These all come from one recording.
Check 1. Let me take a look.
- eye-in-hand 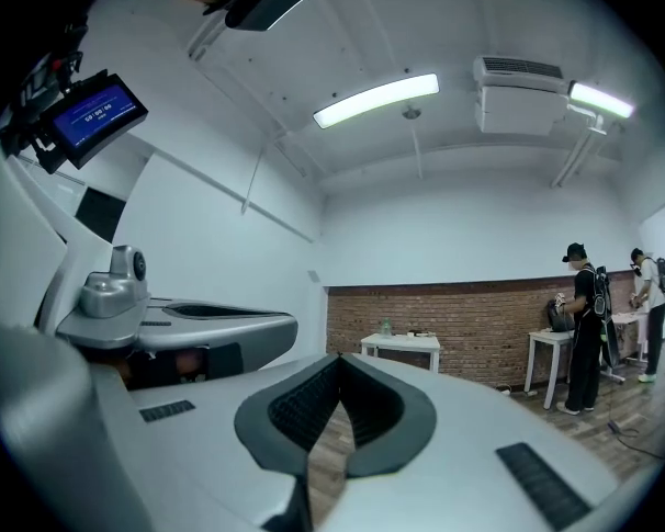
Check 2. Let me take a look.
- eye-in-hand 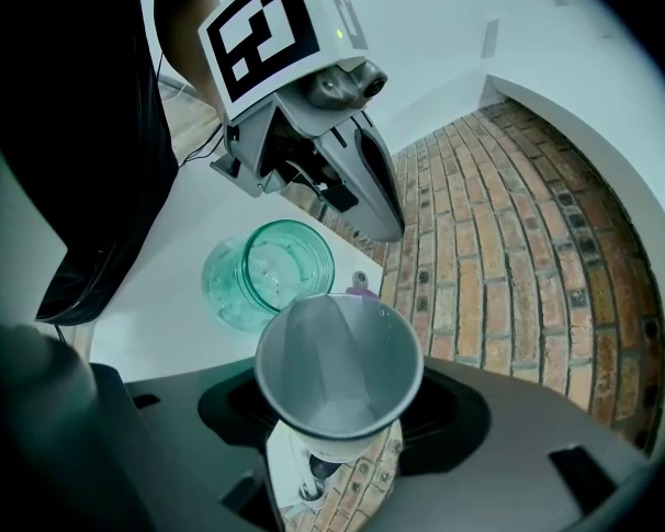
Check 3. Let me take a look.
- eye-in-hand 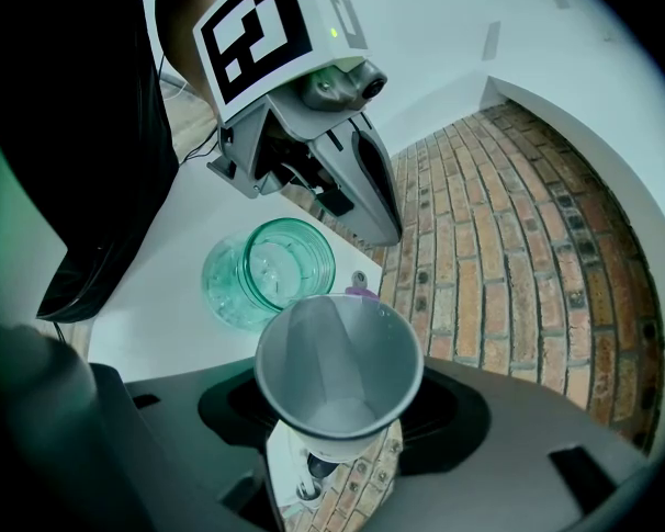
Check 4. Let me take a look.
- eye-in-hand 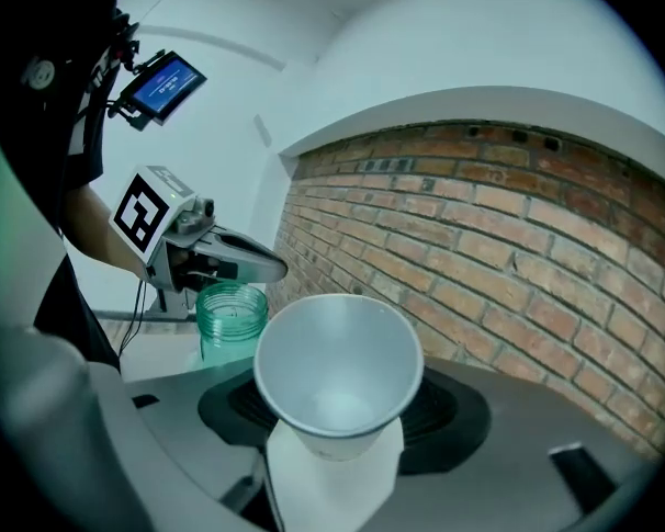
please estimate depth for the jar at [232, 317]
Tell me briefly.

Looks like 12 centimetres.

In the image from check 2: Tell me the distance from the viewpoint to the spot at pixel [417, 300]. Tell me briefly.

41 centimetres or so.

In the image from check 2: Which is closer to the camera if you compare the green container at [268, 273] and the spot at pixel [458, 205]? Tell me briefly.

I'd say the green container at [268, 273].

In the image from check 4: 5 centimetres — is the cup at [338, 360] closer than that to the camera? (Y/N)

N

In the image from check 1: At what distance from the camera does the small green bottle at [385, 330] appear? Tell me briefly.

It's 175 centimetres away.

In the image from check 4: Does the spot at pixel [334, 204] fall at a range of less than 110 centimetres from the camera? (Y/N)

Y

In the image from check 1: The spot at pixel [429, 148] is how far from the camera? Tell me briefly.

About 183 centimetres from the camera.

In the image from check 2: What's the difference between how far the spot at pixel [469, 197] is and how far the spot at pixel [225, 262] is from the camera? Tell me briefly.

Just about 13 centimetres.

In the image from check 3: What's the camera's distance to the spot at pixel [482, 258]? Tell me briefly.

The camera is 32 centimetres from the spot at pixel [482, 258].

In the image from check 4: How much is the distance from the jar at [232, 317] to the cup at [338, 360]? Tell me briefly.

I get 9 centimetres.

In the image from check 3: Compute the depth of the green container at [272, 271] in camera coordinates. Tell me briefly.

I'd estimate 32 centimetres.

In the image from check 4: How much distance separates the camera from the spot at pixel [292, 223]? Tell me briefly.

That's 97 centimetres.

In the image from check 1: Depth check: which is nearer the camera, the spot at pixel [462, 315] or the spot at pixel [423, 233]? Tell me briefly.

The spot at pixel [462, 315], by the look of it.

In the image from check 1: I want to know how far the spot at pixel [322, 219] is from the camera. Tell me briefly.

That's 297 centimetres.

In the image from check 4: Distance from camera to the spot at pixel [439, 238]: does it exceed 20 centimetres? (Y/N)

Y

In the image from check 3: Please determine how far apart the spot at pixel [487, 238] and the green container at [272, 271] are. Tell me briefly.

Straight line: 51 centimetres.

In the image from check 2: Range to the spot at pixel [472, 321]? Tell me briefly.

28 centimetres from the camera.

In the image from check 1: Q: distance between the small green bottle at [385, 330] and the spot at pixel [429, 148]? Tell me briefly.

Roughly 248 centimetres.

